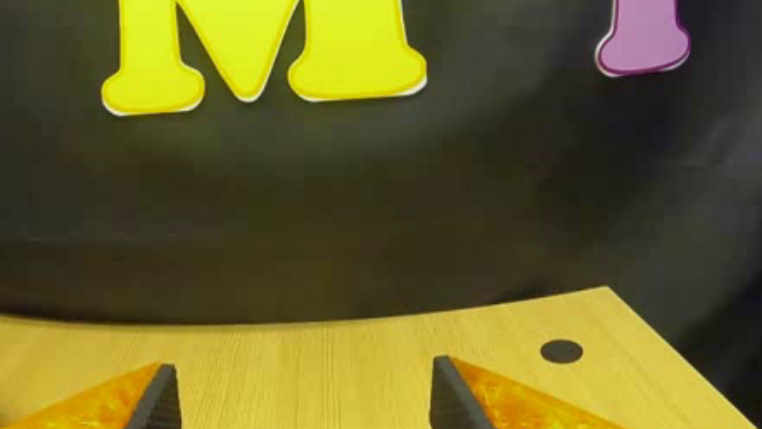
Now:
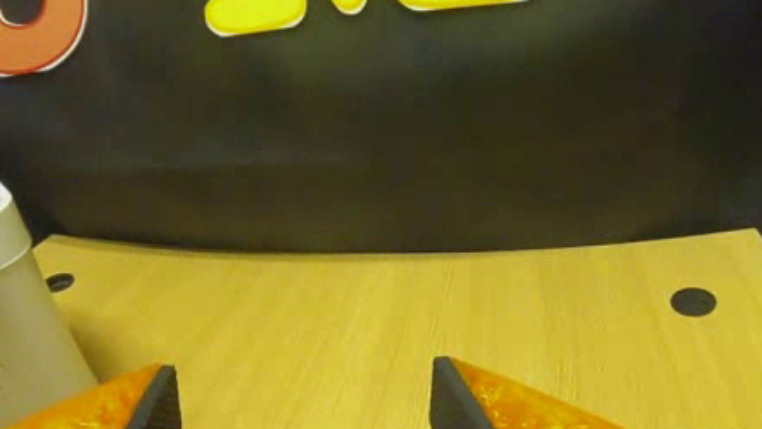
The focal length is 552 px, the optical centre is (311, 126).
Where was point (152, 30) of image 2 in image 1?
[42, 101]
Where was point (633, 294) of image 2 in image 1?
[505, 348]
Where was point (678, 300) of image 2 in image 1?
[547, 350]
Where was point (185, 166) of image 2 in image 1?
[68, 240]
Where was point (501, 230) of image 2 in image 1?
[375, 298]
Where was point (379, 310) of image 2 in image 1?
[270, 370]
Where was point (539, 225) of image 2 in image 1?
[411, 292]
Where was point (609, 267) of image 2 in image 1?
[479, 326]
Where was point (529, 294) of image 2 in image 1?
[408, 354]
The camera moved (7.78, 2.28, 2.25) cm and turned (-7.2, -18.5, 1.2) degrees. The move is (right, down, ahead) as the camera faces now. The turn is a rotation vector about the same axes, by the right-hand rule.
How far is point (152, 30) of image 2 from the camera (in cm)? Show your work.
In image 1: (42, 101)
Lens distortion: too large to triangulate
Estimated depth ≈ 63.5 cm
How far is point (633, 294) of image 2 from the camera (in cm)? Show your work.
In image 1: (505, 348)
Lens distortion: too large to triangulate
Estimated depth ≈ 51.3 cm
